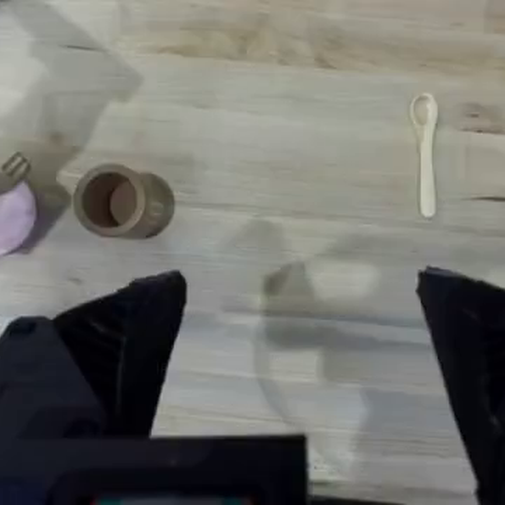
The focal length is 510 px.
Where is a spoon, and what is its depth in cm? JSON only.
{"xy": [425, 152], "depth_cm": 46.0}
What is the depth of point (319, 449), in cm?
45.6
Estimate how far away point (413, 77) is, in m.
0.47
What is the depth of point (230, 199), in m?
0.46
